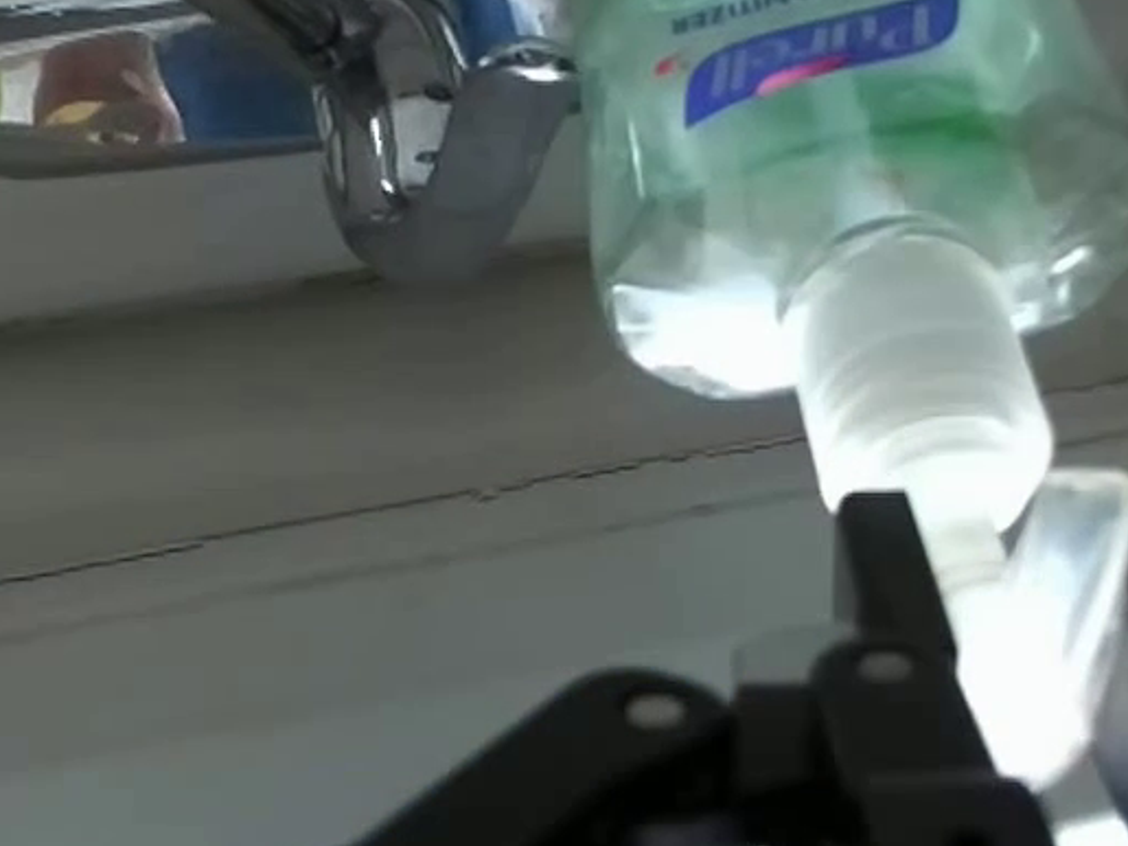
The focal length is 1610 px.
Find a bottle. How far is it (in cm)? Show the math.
Position in the image: (864, 147)
Opposite edges: (611, 323), (1108, 74)
Size in pixels = √((1108 − 611)² + (323 − 74)²) = 556 px
Real size ≈ 7.1 cm
Distance from the camera = focal length × real size ÷ size in pixels = 1610 × 7.1 ÷ 556 = 20.6 cm
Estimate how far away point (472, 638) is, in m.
0.453
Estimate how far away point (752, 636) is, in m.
0.457
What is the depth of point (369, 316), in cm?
51.8
